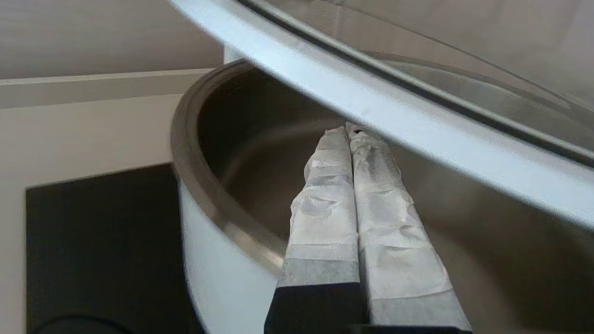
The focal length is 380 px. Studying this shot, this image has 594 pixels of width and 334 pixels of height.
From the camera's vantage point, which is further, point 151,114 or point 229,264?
point 151,114

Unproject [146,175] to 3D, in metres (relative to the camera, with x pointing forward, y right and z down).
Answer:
(0.344, -0.134, 0.007)

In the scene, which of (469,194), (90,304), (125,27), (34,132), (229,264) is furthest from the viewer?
(125,27)

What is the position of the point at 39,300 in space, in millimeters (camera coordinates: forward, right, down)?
(225, -147, 77)

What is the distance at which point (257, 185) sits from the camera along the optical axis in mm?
322

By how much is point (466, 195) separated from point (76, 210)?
0.992 ft

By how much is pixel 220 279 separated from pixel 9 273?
0.537 feet

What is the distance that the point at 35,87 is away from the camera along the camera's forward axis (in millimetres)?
431

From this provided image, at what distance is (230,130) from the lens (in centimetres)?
29.8

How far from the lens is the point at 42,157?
13.95 inches

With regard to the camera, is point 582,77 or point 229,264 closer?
point 229,264

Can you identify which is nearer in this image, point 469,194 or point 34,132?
point 469,194

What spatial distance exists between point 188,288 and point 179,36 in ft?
1.307

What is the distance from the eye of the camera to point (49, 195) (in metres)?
0.307

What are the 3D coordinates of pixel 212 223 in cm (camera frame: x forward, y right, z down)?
(14.8, -3.2, 2.2)

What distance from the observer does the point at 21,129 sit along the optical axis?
0.393 m

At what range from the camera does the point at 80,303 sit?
22.6 centimetres

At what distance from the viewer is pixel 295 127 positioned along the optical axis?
0.349 metres

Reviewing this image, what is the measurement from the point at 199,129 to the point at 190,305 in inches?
4.17

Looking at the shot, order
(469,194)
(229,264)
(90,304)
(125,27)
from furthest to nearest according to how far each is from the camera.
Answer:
(125,27) > (469,194) > (90,304) > (229,264)

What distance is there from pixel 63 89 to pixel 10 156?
0.413ft

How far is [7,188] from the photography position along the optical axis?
12.21 inches

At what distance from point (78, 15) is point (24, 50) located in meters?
0.073
